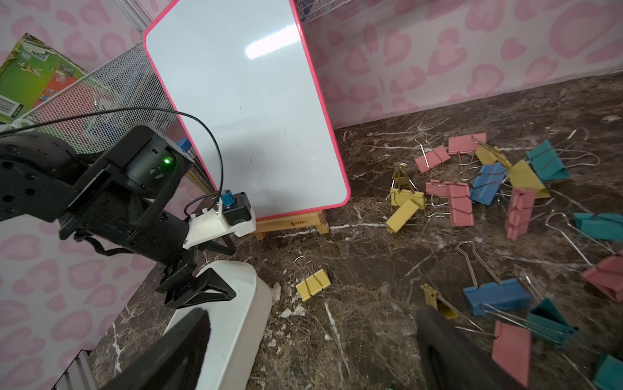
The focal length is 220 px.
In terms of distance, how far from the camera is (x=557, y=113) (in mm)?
328

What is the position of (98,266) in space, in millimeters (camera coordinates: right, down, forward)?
(-568, 178, 586)

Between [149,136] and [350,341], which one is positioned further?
[350,341]

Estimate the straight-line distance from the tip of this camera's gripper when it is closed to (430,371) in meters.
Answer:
0.050

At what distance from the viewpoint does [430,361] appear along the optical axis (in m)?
0.085

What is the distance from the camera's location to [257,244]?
0.479 metres

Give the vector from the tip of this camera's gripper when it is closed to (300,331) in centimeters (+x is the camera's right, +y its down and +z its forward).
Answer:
(-1.3, 13.5, 22.4)

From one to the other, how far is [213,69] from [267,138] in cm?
12.8

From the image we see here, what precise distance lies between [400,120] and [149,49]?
19.83 inches

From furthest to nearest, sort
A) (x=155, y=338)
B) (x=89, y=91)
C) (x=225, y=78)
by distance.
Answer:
(x=89, y=91) > (x=155, y=338) > (x=225, y=78)

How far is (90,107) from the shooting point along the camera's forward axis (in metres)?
0.500

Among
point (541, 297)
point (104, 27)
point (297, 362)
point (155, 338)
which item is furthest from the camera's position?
point (104, 27)

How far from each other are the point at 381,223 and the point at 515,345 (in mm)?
196

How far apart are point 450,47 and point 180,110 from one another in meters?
0.522

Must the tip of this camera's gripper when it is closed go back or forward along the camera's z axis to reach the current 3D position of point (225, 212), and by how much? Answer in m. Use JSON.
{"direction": "forward", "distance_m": 0.195}

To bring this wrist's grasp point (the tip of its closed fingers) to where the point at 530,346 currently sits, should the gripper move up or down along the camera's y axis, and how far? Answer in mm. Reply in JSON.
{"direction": "down", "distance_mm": 77}

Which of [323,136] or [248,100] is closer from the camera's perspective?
[323,136]

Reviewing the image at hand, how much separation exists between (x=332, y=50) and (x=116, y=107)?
0.538 metres

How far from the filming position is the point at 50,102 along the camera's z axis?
17.82 inches

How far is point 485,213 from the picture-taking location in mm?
295

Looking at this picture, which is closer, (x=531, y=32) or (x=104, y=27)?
(x=531, y=32)

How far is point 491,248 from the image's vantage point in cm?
26.7

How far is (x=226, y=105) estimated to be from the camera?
1.194 ft

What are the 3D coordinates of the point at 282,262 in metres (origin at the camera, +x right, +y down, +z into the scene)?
(-0.051, 0.119, 0.416)

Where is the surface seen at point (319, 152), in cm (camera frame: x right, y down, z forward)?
(1.7, -6.2, 33.7)

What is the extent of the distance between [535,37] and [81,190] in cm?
65.9

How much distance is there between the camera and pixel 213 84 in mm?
357
